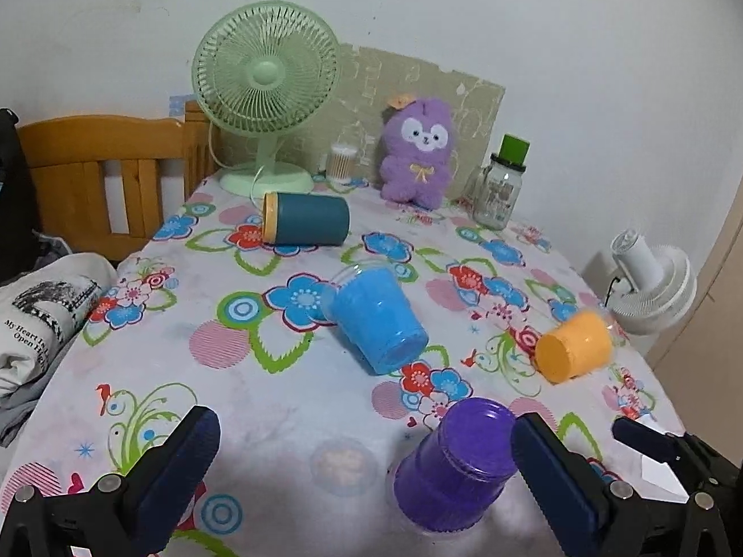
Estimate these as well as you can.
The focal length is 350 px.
Question: What's the real length of the blue cup located at (377, 319), longest dimension?
[A] 87 millimeters
[B] 191 millimeters
Answer: [A]

Question: Tell me the width of the dark teal cup located at (308, 219) in the real world.
[A] 69 millimeters
[B] 159 millimeters
[C] 104 millimeters
Answer: [A]

Question: Estimate how far from the lens the purple cup located at (454, 464) is.
[A] 160 millimeters
[B] 98 millimeters
Answer: [A]

Question: Give me the direct distance from the orange cup located at (576, 345) to the white fan located at (650, 288).
[A] 658 millimeters
[B] 5005 millimeters
[C] 1293 millimeters
[D] 2544 millimeters
Answer: [A]

Question: Which one's further back, the blue cup located at (377, 319) or the green fan located at (266, 100)?
[A] the blue cup
[B] the green fan
Answer: [B]

Question: Camera distance of the orange cup located at (576, 345)?
[A] 1331 millimeters
[B] 635 millimeters
[C] 2787 millimeters
[D] 303 millimeters
Answer: [D]

Question: Is the blue cup located at (377, 319)'s width under 120 millimeters?
[A] Yes
[B] No
Answer: [A]

